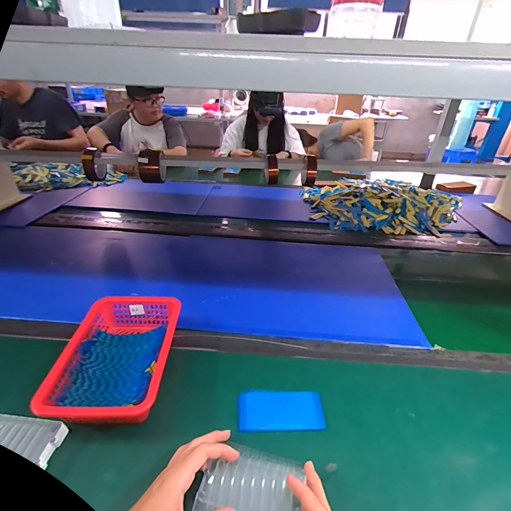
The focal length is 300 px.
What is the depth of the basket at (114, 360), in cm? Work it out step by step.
Edge pixels: (31, 412), (180, 302)
Physical span ≈ 29.3 cm
Span in pixels = √((180 - 31)² + (412 - 302)²) = 185 px
Depth = focal length × physical span / span in pixels = 300 × 29.3 / 185 = 47.5 cm
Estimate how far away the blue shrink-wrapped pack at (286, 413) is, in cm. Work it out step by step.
Edge pixels: (237, 412), (322, 409)
Physical span ≈ 12.6 cm
Span in pixels = √((322 - 237)² + (412 - 409)²) = 85 px
Depth = focal length × physical span / span in pixels = 300 × 12.6 / 85 = 44.5 cm
